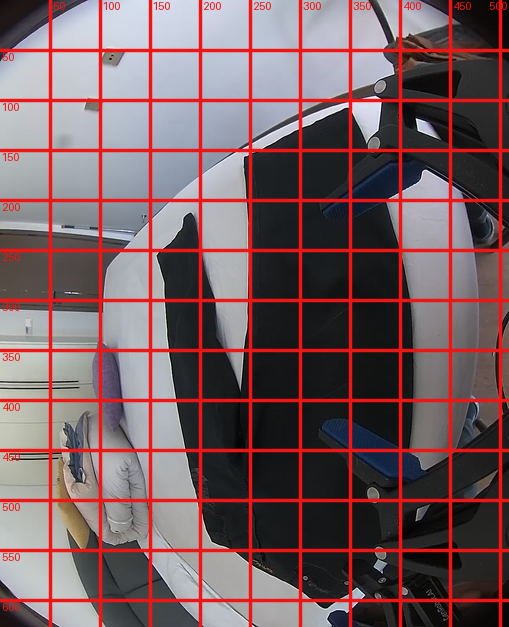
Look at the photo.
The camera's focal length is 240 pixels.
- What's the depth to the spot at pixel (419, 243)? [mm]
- Maybe 194 mm.
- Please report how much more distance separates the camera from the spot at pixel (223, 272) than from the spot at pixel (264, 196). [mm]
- 68 mm.
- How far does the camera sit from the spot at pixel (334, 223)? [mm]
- 253 mm.
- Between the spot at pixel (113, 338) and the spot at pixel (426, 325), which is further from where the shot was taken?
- That's the spot at pixel (113, 338).
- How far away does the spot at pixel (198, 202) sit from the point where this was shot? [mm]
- Around 483 mm.
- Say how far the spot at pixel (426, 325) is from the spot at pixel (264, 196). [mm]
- Straight line: 288 mm.
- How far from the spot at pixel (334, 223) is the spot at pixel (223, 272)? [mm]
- I get 216 mm.
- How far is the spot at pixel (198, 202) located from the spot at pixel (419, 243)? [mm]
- About 444 mm, straight-line.
